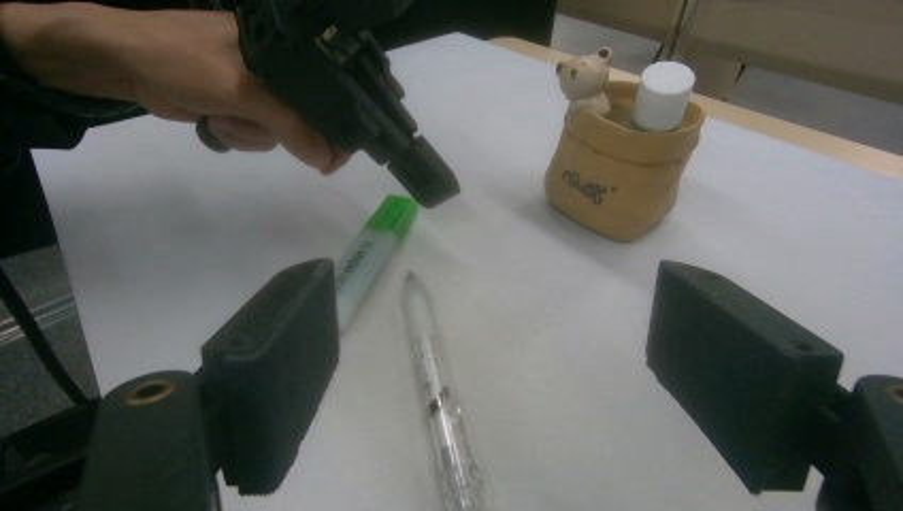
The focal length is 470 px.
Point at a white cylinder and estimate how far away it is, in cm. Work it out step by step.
Location: (663, 94)
Endpoints: (652, 131), (672, 62)
Apparent span = √((672 − 652)² + (131 − 62)²) = 72 px
True span ≈ 3.5 cm
Depth = focal length × true span ÷ apparent span = 470 × 3.5 ÷ 72 = 22.8 cm
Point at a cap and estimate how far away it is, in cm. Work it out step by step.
Location: (392, 216)
Endpoints: (378, 209), (409, 224)
Apparent span = √((409 − 378)² + (224 − 209)²) = 34 px
True span ≈ 2.3 cm
Depth = focal length × true span ÷ apparent span = 470 × 2.3 ÷ 34 = 31.8 cm
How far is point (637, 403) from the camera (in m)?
0.21
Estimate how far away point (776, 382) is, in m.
0.07
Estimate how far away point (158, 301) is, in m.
0.26
